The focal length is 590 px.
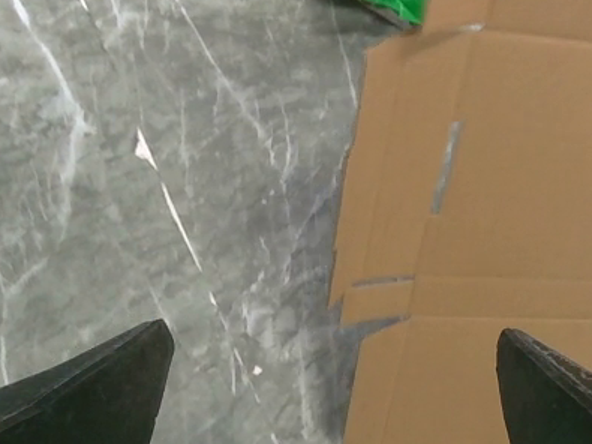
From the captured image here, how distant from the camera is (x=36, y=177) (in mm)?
351

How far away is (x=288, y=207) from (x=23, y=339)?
0.20 meters

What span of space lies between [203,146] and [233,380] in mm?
161

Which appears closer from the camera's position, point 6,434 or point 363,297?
point 6,434

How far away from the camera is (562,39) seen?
23.7 cm

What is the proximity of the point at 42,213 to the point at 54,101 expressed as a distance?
7.1 centimetres

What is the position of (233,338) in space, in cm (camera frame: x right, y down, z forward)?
(-4.1, 7.7, 38.8)

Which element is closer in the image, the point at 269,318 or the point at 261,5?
the point at 269,318

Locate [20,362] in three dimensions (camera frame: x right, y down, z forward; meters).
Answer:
(-0.145, 0.074, 0.318)

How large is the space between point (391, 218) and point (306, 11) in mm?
297

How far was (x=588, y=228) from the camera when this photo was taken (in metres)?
0.28

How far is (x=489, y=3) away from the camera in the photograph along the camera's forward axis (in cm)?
22.9

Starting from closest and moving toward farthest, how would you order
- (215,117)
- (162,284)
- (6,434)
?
(6,434) → (162,284) → (215,117)

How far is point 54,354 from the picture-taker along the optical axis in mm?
328

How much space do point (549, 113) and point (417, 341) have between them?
0.463 ft

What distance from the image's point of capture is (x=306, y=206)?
45.5 centimetres

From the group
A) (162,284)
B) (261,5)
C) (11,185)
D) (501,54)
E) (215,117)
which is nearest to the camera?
(501,54)

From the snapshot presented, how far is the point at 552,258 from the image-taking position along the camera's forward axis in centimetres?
29.4

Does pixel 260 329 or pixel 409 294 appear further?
pixel 260 329

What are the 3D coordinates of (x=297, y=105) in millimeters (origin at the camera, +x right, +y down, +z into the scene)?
(2, -91, 477)

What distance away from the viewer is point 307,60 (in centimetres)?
49.7

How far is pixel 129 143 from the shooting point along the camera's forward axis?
38.9 centimetres

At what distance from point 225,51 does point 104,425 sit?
377 millimetres
